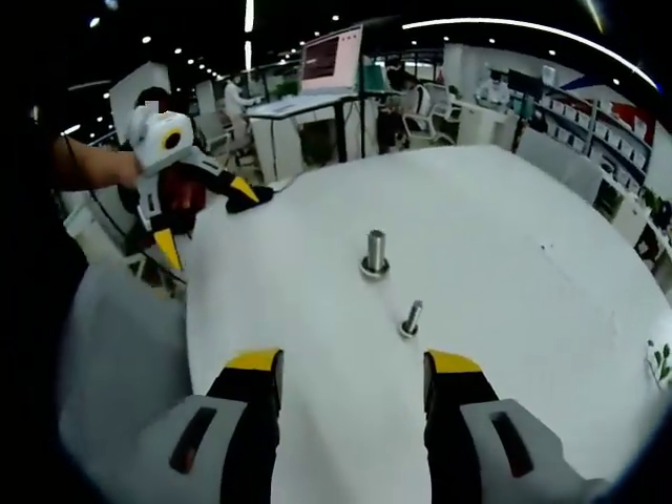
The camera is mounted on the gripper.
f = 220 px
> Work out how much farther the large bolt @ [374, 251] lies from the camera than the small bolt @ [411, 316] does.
roughly 5.8 cm
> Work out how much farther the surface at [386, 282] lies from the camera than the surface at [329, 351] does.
roughly 5.8 cm
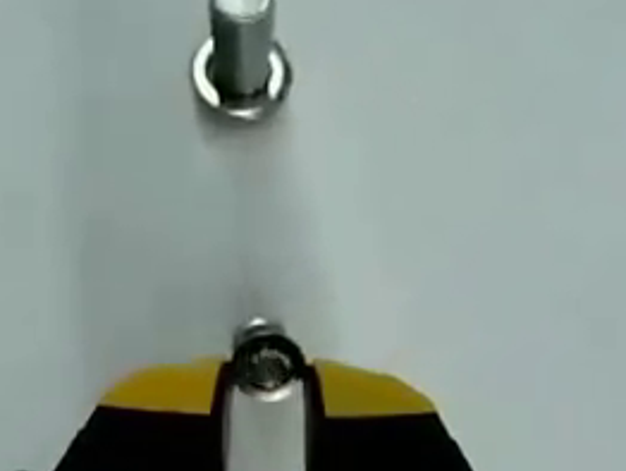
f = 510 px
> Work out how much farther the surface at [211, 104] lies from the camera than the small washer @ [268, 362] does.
roughly 3.9 cm
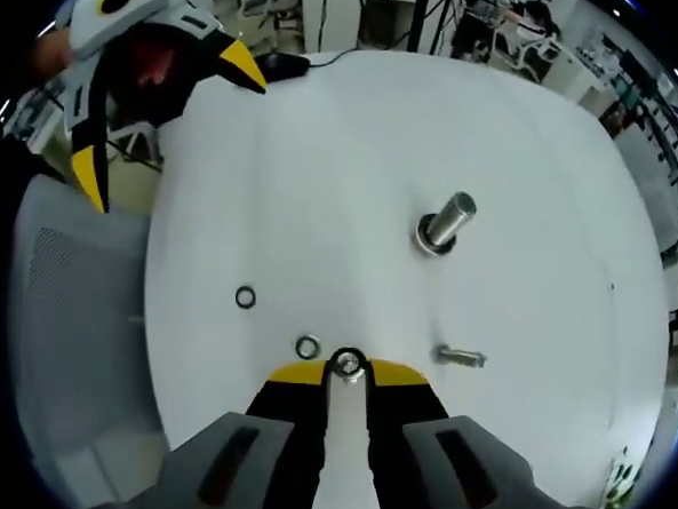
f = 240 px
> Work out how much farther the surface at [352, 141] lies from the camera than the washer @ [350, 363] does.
roughly 10.5 cm
